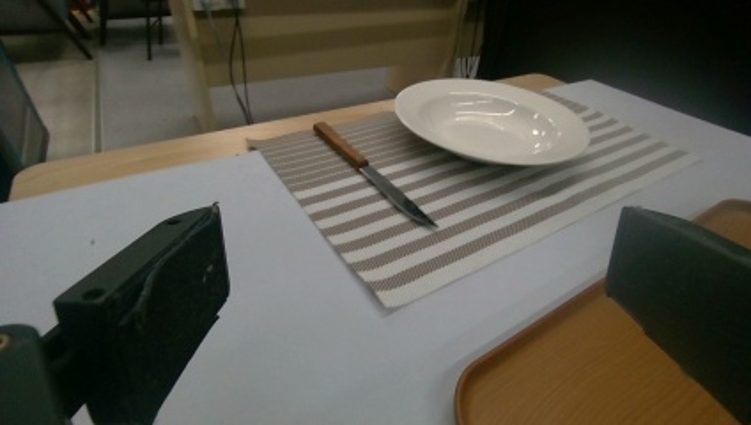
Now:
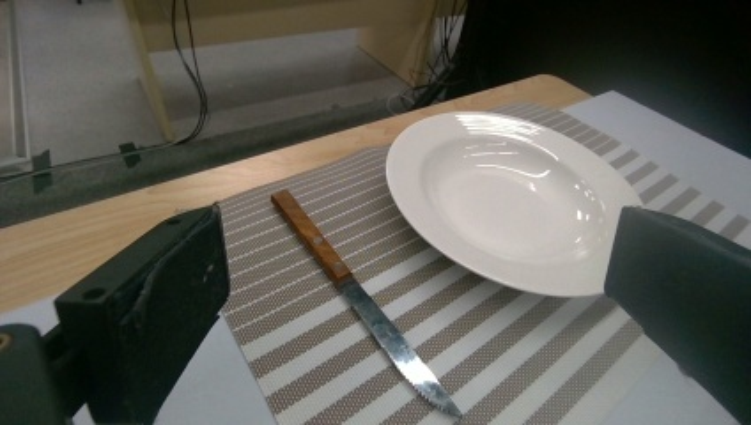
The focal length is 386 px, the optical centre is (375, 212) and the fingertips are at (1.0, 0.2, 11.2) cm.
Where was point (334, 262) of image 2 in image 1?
[357, 155]
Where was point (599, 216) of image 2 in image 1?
[551, 131]
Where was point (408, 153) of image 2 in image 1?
[411, 99]
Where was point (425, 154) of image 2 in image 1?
[425, 102]
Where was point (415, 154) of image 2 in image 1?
[416, 100]
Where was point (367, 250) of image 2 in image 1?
[382, 155]
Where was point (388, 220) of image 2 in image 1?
[399, 141]
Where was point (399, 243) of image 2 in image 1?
[406, 152]
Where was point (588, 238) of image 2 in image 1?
[543, 144]
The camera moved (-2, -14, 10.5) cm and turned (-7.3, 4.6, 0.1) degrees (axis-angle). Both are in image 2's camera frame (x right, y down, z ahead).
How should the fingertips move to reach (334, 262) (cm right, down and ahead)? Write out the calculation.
In image 1: (357, 155)
Lens distortion: small
With the camera's turn undone = (357, 155) rotated by (7.3, -4.6, -0.1) degrees = (325, 103)
Parallax in y = 103 − 262 = -159 px
Pixels from centre = 103 − 212 = -109 px
Depth = (focal length × move down − pixels from centre × move ahead) ÷ parallax = (386 × (-14) − (-109) × 10.5) ÷ (-159) = (-5404 − (-1144.5)) ÷ (-159) = -4259.5 ÷ (-159) = 26.8 cm
Right of the camera = (x − centre x) × depth ÷ focal length = (334 − 375) × 26.8 ÷ 386 = -2.8 cm
Down from the camera = (y − centre y) × depth ÷ focal length = (262 − 212) × 26.8 ÷ 386 = 3.5 cm
Offset = (right, down, depth) − fingertips = (-2.8, 3.5, 26.8) − (1.0, 0.2, 11.2) = (-3.8, 3.3, 15.6) cm
Between the fingers? no
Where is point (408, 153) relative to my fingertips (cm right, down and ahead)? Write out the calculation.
In image 1: (411, 99)
Lens distortion: small
With the camera's turn undone = (411, 99) rotated by (7.3, -4.6, -0.1) degrees = (381, 44)
Parallax in y = 44 − 153 = -109 px
Pixels from centre = 44 − 212 = -168 px
Depth = (focal length × move down − pixels from centre × move ahead) ÷ parallax = (386 × (-14) − (-168) × 10.5) ÷ (-109) = (-5404 − (-1764)) ÷ (-109) = -3640 ÷ (-109) = 33.4 cm
Right of the camera = (x − centre x) × depth ÷ focal length = (408 − 375) × 33.4 ÷ 386 = 2.9 cm
Down from the camera = (y − centre y) × depth ÷ focal length = (153 − 212) × 33.4 ÷ 386 = -5.1 cm
Offset = (right, down, depth) − fingertips = (2.9, -5.1, 33.4) − (1.0, 0.2, 11.2) = (1.9, -5.3, 22.2) cm
Between the fingers? no
